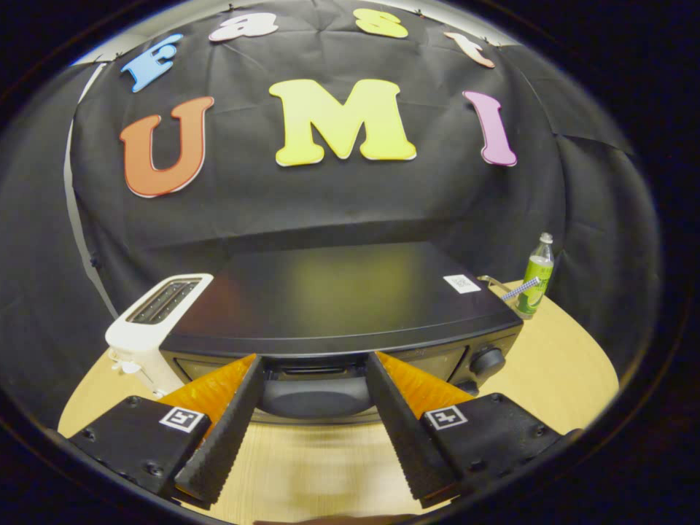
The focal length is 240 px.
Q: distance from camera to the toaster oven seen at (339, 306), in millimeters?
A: 212 mm
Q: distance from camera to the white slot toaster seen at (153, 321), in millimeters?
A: 217 mm
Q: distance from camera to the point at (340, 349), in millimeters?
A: 156 mm
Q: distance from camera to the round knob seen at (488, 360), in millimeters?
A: 169 mm
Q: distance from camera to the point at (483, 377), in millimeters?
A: 176 mm
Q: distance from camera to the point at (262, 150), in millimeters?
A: 476 mm
